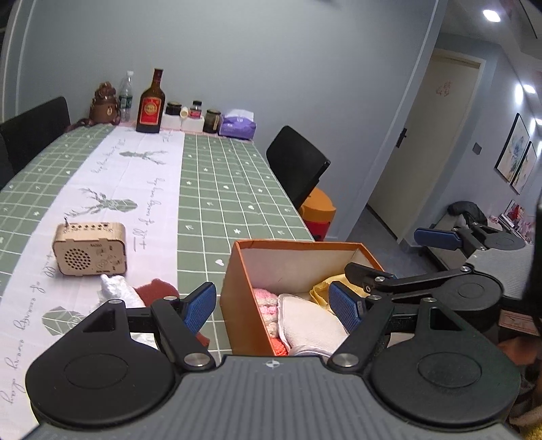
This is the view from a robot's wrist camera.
The z-distance from the camera to the spot at pixel x=277, y=263 is 355 millimetres.
From the spot at pixel x=405, y=250 to the spot at pixel x=277, y=263 it is 2394 millimetres.
The distance from the camera to the spot at pixel x=450, y=105 is 1827 millimetres.
